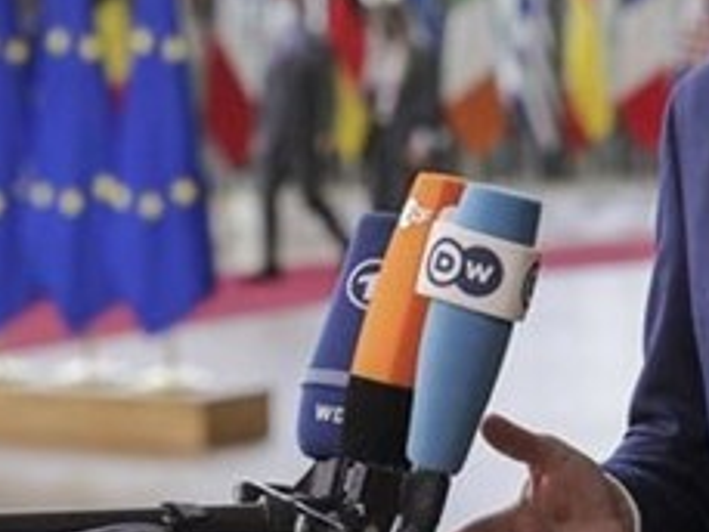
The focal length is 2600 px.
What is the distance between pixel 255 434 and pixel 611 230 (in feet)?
49.8

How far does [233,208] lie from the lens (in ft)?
98.0

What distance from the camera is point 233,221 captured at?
27582mm

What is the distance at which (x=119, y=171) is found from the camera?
12.3m

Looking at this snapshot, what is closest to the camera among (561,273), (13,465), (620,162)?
(13,465)

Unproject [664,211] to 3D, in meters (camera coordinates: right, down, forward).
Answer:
(0.32, -0.06, 2.67)

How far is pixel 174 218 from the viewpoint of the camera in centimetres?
1226

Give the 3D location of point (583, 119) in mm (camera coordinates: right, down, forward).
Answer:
(2229, -1432, 25287)

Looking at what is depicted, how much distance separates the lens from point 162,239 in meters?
12.3

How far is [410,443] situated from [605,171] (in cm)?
3481

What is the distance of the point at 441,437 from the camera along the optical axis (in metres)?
2.10

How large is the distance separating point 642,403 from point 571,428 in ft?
32.1

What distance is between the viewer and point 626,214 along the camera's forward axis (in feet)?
95.0

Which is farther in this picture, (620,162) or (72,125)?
(620,162)

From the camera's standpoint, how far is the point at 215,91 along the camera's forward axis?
21299mm

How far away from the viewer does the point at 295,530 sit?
2.09 metres

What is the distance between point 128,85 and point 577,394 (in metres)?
3.03

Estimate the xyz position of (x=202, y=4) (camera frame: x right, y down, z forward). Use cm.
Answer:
(-187, -324, 3241)

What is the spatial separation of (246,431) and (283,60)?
7.27m

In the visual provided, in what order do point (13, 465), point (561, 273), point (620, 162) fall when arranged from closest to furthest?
point (13, 465), point (561, 273), point (620, 162)

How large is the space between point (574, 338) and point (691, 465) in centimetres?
1373

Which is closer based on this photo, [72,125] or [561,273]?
[72,125]
